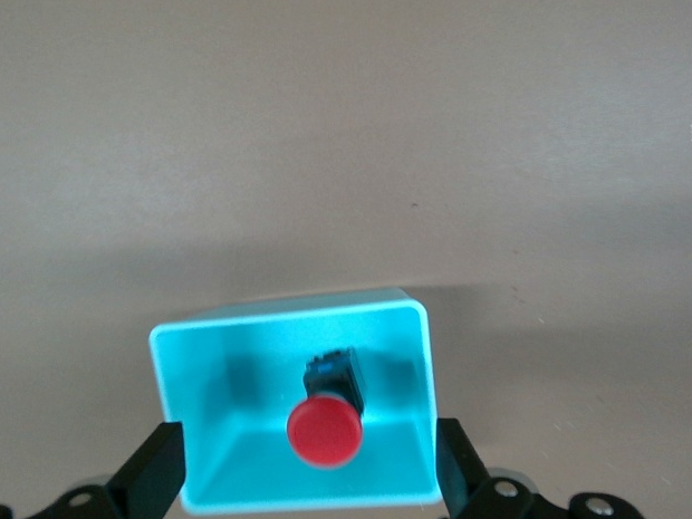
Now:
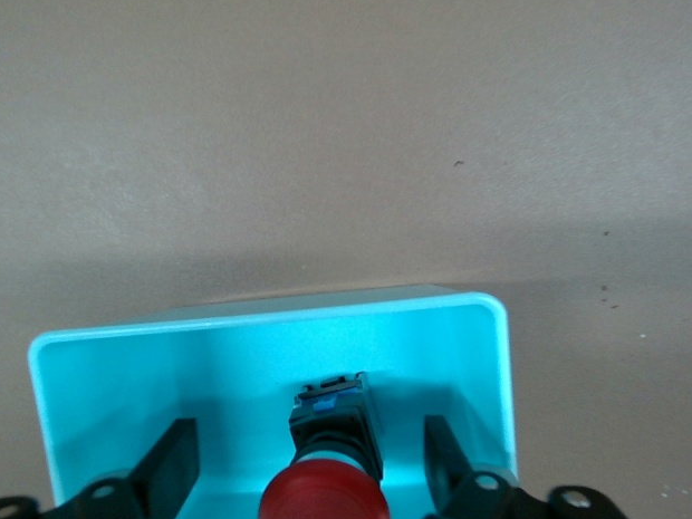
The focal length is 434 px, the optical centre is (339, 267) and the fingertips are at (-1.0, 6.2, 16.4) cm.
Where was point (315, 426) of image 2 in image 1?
[319, 382]
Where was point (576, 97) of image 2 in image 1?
[493, 160]
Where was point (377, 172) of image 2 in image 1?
[359, 211]
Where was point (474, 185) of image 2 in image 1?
[426, 220]
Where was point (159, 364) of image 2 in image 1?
[218, 343]
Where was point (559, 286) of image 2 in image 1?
[485, 287]
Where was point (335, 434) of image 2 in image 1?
[332, 387]
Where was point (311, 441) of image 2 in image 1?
[317, 390]
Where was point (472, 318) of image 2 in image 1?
[410, 316]
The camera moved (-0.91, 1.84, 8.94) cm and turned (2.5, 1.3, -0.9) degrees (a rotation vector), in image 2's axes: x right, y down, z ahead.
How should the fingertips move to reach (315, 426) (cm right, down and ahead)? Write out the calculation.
Match in image 1: (319, 382)
Lens distortion: small
With the camera's turn undone = (319, 382) rotated by (-2.5, -1.3, 0.9) degrees = (307, 402)
Shift in y = 402 − 426 = -24 px
Pixels from centre = 402 − 267 = 135 px
Depth = (focal length × move down − pixels from centre × move ahead) / shift = (434 × 1.84 − 135 × 8.94) / (-24) = (798.56 − 1206.9) / (-24) = -408.34 / (-24) = 17.0 cm
Right of the camera = (x − centre x) × depth / focal length = (315 − 339) × 17.0 / 434 = -0.9 cm
Down from the camera = (y − centre y) × depth / focal length = (426 − 267) × 17.0 / 434 = 6.2 cm
From the fingertips = (right, down, depth) − fingertips = (-0.9, 6.2, 17.0) − (-1.0, 6.2, 16.4) = (0.1, 0.0, 0.6) cm
Would closing now pinch that exact spot? maybe
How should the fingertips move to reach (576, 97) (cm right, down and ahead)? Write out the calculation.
Match in image 1: (493, 160)
Lens distortion: small
With the camera's turn undone = (493, 160) rotated by (-2.5, -1.3, 0.9) degrees = (482, 183)
Shift in x = 482 − 576 = -94 px
Pixels from centre = 482 − 339 = 143 px
Depth = (focal length × move right − pixels from centre × move ahead) / shift = (434 × (-0.91) − 143 × 8.94) / (-94) = (-394.94 − 1278.42) / (-94) = -1673.36 / (-94) = 17.8 cm
Right of the camera ≈ 9.8 cm
Down from the camera ≈ -7.1 cm
From the fingertips = (right, down, depth) − fingertips = (9.8, -7.1, 17.8) − (-1.0, 6.2, 16.4) = (10.8, -13.3, 1.4) cm
Would closing now pinch that exact spot? no
